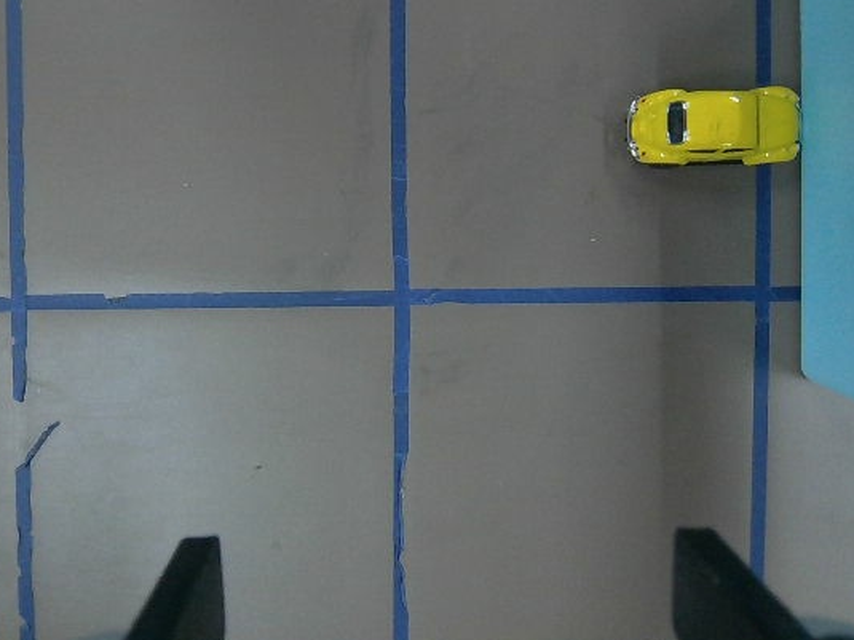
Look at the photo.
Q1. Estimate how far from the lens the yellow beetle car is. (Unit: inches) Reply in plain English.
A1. As far as I can tell, the yellow beetle car is 17.5 inches from the camera.

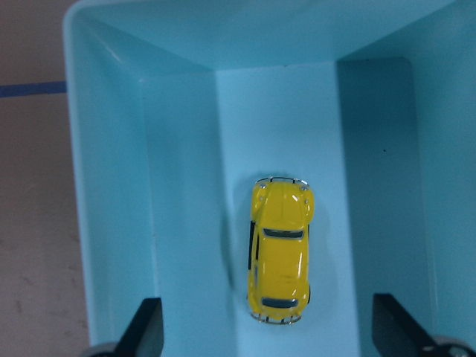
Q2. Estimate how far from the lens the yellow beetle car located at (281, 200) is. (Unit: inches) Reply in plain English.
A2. As far as I can tell, the yellow beetle car is 10.0 inches from the camera.

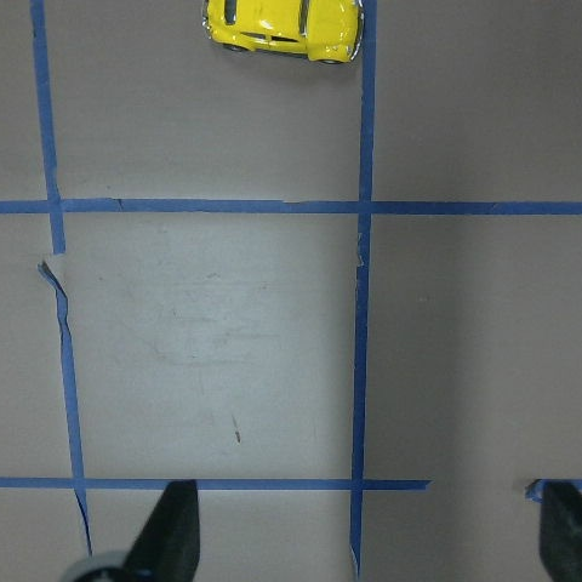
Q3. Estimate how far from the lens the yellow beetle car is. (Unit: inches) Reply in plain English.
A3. As far as I can tell, the yellow beetle car is 15.5 inches from the camera.

